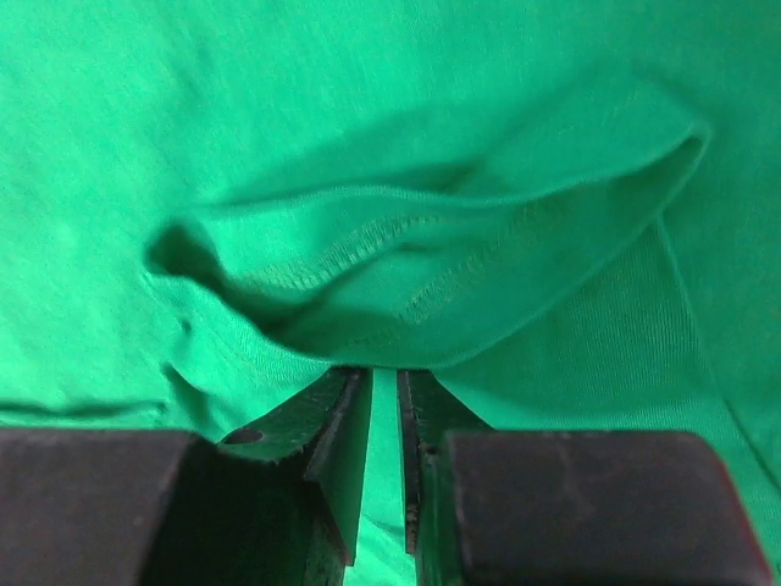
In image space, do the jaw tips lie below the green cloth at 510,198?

Yes.

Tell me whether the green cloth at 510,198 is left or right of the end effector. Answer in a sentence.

I'm going with right.

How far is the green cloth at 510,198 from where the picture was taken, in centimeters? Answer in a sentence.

Its depth is about 11.7 cm.

